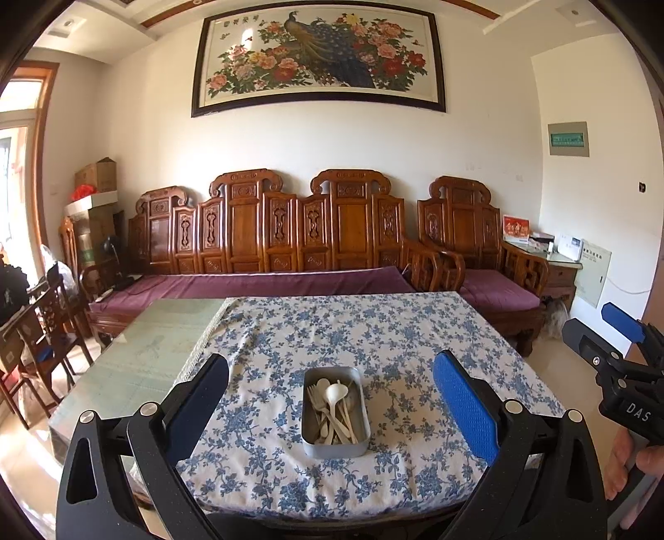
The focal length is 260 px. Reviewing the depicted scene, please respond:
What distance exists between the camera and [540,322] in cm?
118.0

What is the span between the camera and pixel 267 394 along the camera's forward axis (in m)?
0.538

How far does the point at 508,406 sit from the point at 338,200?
5.328ft

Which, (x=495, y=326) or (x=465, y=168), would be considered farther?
(x=465, y=168)

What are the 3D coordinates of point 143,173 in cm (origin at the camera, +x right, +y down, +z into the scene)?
(-148.8, -86.1, 148.1)

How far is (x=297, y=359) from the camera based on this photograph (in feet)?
2.175

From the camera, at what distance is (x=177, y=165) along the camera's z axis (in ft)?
4.897

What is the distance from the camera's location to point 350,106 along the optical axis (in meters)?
1.412

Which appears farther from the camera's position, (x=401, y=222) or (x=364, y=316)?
(x=401, y=222)

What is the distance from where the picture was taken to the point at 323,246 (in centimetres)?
162.6

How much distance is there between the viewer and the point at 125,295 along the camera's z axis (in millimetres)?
1232

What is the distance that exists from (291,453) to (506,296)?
1329 millimetres

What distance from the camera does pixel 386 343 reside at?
0.729m

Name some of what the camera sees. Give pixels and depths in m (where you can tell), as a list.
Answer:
- grey metal tin (335,443)
- blue-flowered tablecloth (394,337): 0.759 m
- armchair (490,266): 1.649 m
- spoon (334,393): 0.496 m

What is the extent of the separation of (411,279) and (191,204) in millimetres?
1590

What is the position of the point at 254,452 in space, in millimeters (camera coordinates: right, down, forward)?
(-146, 322, 390)

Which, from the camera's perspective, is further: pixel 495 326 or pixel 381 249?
pixel 381 249

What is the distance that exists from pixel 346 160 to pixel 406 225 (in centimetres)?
60.4
